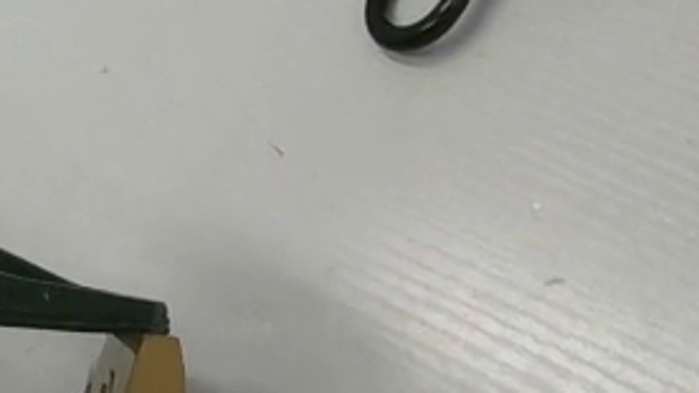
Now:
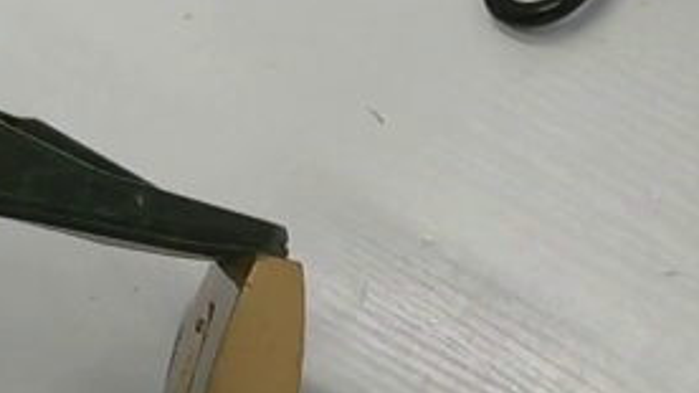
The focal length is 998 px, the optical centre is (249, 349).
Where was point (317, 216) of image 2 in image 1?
[227, 252]
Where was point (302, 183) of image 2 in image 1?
[213, 222]
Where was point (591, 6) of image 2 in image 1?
[466, 23]
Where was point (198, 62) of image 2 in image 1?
[115, 113]
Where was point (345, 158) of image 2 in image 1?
[251, 194]
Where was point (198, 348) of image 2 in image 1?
moved
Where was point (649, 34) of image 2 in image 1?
[525, 44]
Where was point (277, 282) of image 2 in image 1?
moved
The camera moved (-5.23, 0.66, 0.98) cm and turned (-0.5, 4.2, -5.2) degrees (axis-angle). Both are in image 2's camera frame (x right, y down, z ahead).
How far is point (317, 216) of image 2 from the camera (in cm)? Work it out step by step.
Same point in image 1: (227, 252)
Lens distortion: small
With the camera's turn undone = (227, 252) rotated by (0.5, -4.2, 5.2) degrees = (163, 238)
Shift in x = 163 - 317 = -154 px
Pixels from centre = 163 - 249 = -86 px
Depth = (focal length · move right - pixels from centre · move ahead) / shift = (998 · (-5.23) - (-86) · 0.98) / (-154) = (-5219.54 - (-84.28)) / (-154) = -5135.26 / (-154) = 33.3 cm
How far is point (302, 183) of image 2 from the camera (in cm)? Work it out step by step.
Same point in image 1: (213, 222)
Lens distortion: small
With the camera's turn undone = (213, 222) rotated by (0.5, -4.2, 5.2) degrees = (152, 206)
Shift in x = 152 - 302 = -150 px
Pixels from centre = 152 - 249 = -97 px
Depth = (focal length · move right - pixels from centre · move ahead) / shift = (998 · (-5.23) - (-97) · 0.98) / (-150) = (-5219.54 - (-95.06)) / (-150) = -5124.48 / (-150) = 34.2 cm
